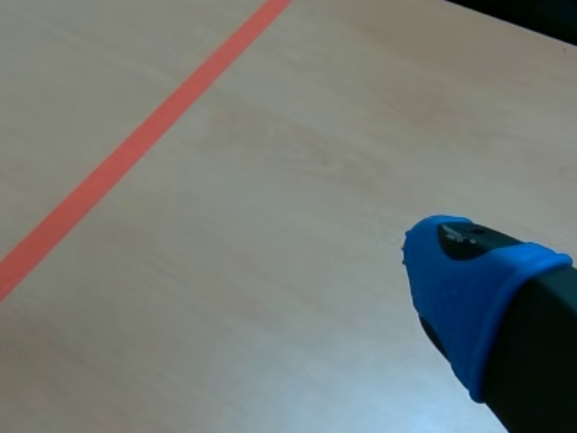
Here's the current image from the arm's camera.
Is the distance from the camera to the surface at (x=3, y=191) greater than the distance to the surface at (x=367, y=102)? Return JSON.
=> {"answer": false}
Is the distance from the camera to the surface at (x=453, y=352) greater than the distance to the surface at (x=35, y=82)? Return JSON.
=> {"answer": false}
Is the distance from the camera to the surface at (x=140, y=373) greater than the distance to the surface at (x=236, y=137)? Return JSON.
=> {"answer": false}
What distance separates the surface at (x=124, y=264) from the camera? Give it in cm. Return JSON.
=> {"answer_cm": 35.1}
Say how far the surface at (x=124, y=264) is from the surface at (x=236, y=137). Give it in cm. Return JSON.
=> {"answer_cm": 14.0}
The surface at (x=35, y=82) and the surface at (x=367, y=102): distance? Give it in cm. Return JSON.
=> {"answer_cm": 27.3}
